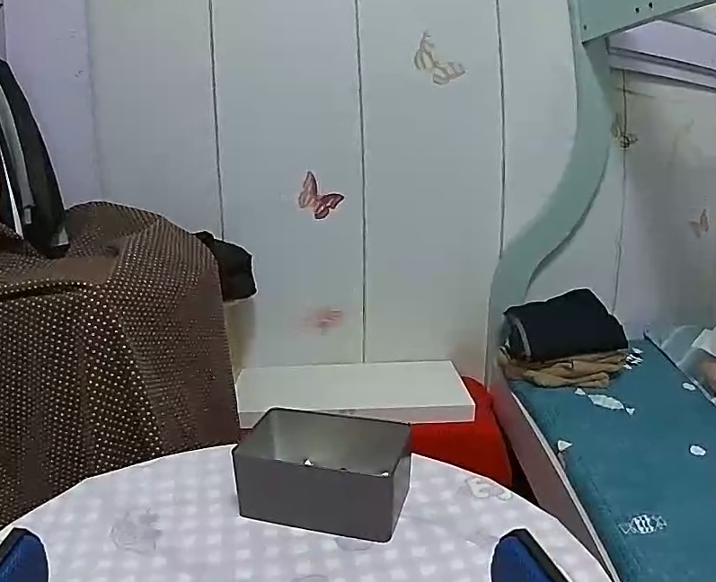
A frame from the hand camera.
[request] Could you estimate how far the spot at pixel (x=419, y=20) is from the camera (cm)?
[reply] 142.7 cm.
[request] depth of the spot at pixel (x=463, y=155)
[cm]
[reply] 152.4 cm.
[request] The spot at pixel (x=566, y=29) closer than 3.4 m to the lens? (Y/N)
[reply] Y.
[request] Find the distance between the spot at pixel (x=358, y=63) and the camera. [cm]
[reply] 145.2 cm.
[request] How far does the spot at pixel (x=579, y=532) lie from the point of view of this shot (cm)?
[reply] 90.9 cm.
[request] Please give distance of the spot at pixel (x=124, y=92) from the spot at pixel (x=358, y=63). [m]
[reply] 0.659 m.
